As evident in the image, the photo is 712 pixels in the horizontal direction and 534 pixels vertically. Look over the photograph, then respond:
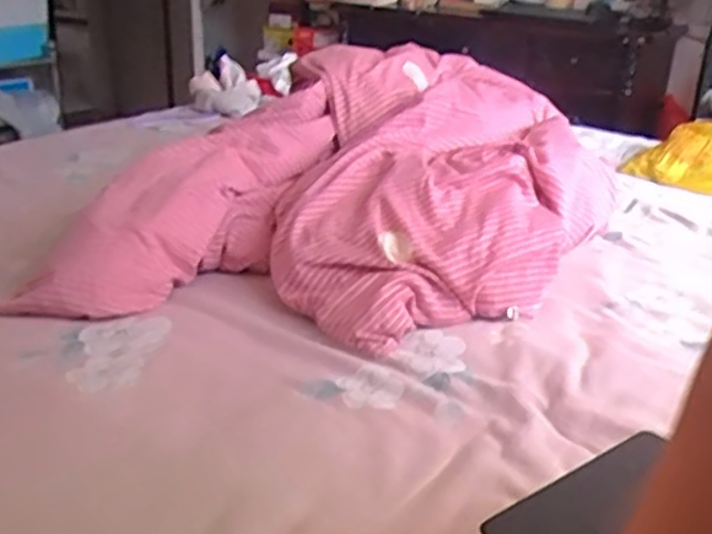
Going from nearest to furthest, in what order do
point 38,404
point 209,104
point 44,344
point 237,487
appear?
1. point 237,487
2. point 38,404
3. point 44,344
4. point 209,104

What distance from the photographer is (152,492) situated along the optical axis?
682 mm

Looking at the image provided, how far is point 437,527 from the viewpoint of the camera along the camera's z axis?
0.647 meters

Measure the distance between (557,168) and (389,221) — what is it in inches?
11.02

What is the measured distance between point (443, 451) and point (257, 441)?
18.2 centimetres

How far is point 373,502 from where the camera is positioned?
2.233ft

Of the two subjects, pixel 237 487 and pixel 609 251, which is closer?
pixel 237 487

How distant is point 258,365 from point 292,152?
40.3cm

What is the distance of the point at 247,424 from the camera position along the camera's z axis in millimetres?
782

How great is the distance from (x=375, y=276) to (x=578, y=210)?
0.343 meters

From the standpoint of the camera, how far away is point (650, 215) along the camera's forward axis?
1351 mm

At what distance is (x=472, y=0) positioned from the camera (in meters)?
2.617

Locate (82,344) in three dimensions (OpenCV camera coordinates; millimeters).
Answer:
(-311, 88, 900)

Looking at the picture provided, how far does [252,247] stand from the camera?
1.079 m

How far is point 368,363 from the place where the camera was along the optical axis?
0.873 metres

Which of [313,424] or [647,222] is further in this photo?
[647,222]

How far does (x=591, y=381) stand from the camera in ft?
2.798

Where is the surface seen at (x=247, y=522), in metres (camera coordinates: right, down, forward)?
(-0.092, 0.216, 0.657)

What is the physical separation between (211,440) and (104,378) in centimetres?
16.3

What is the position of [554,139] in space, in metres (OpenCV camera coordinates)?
(0.293, -0.188, 1.145)

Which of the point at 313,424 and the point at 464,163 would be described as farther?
the point at 464,163

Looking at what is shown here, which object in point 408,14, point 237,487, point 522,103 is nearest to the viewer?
point 237,487

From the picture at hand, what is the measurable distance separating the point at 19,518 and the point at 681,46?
7.817 feet
